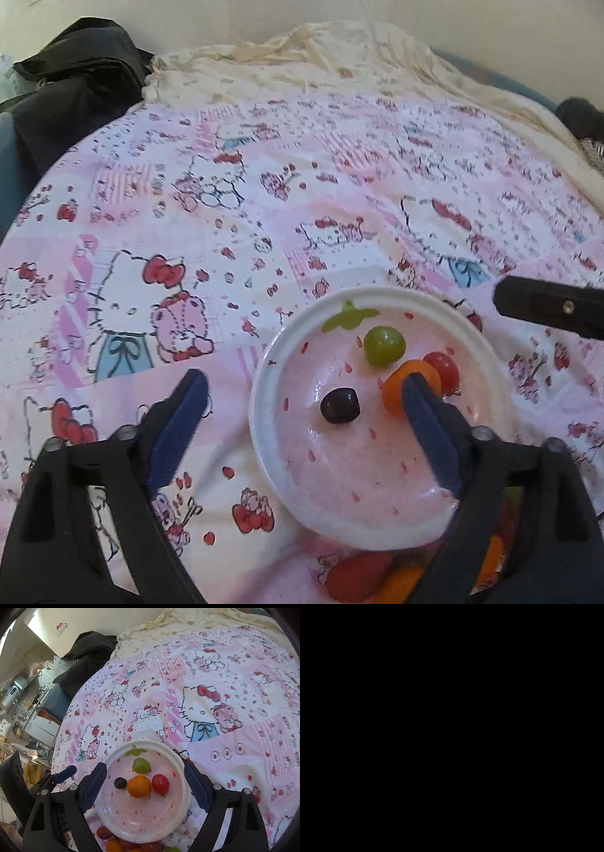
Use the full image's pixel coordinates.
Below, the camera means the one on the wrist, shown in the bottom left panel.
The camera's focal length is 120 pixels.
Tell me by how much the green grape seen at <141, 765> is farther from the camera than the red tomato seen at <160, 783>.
0.029m
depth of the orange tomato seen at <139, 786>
0.171m
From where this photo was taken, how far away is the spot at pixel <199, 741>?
0.177m
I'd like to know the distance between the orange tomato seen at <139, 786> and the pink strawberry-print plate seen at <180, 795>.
0.067m
